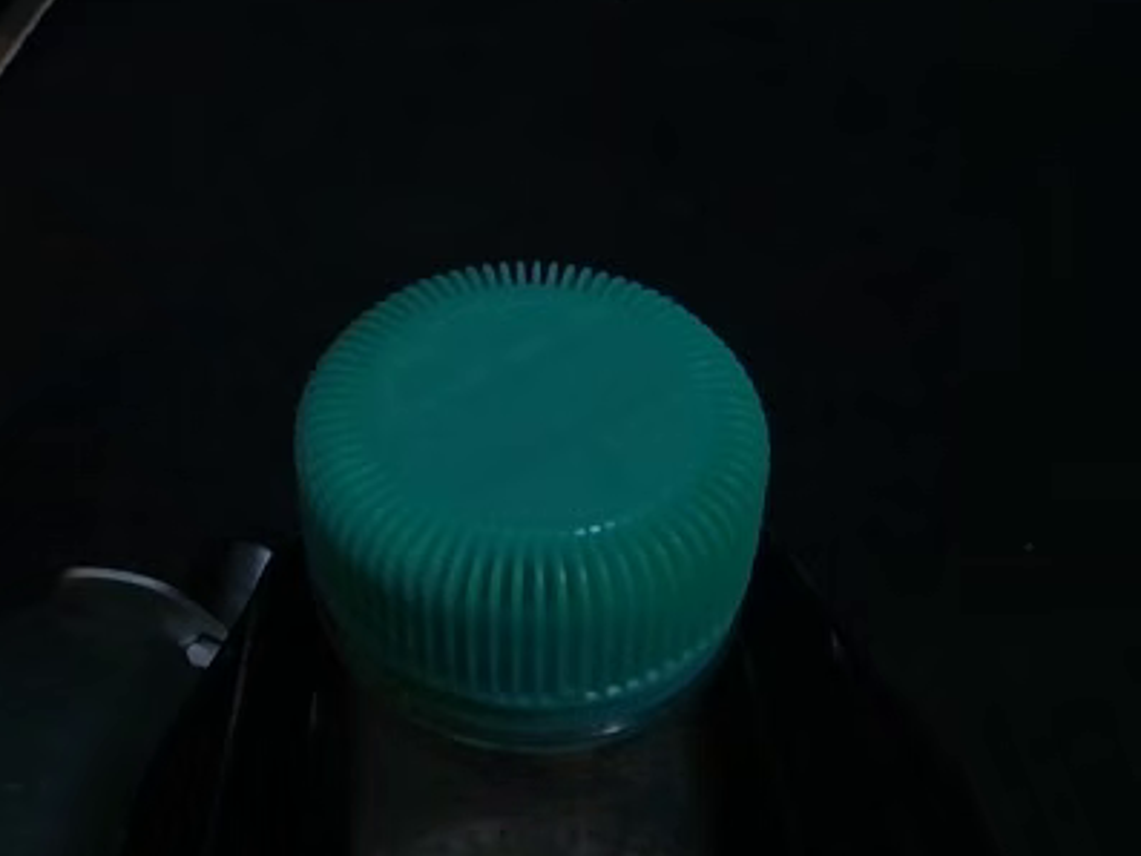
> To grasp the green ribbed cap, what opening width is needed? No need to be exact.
roughly 0.03 m
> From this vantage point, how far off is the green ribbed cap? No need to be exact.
roughly 0.07 m
